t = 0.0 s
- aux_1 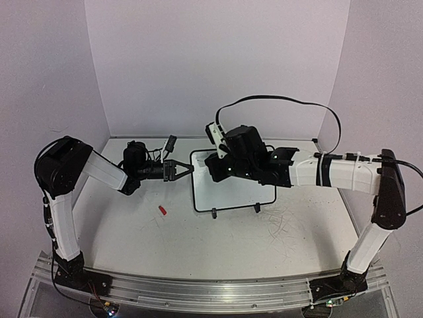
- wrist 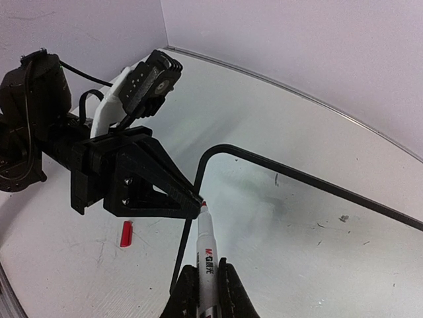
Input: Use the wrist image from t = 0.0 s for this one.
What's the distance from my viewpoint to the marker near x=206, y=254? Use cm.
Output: 9.5 centimeters from the camera.
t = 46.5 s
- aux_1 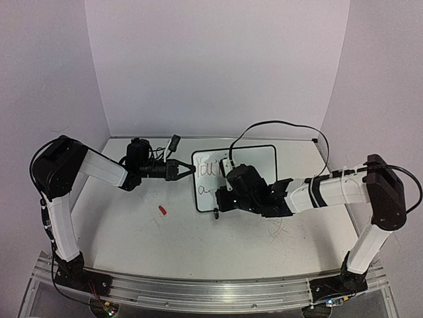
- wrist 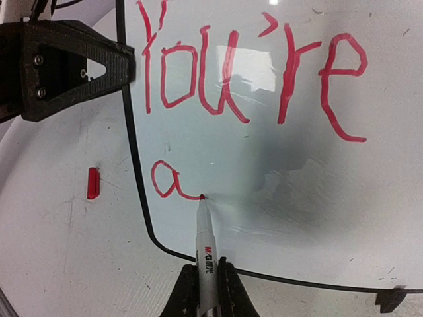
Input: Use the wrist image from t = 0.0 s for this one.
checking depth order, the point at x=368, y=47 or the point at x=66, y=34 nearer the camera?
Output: It looks like the point at x=368, y=47 is nearer.
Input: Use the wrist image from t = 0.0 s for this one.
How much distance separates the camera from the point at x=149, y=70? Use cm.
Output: It's roughly 15.8 centimeters from the lens.
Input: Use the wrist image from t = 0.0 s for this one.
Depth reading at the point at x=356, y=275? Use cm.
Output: I'd estimate 14.6 centimeters.
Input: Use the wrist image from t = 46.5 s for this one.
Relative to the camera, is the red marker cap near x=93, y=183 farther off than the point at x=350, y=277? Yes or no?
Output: yes
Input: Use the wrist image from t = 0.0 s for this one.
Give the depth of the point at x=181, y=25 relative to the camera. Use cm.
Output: Around 62.7 centimeters.
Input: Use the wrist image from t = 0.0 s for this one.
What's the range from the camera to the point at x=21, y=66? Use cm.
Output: It's about 15.6 centimeters away.
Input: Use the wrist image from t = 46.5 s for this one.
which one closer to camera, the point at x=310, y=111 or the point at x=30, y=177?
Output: Looks like the point at x=310, y=111.
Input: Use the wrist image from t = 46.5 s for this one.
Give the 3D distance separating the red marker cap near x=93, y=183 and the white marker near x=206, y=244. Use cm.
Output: 21.7 centimeters
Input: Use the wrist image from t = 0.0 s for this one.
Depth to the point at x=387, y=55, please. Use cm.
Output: About 31.4 centimeters.
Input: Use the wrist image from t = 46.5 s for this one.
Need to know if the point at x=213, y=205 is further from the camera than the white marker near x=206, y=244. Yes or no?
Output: yes
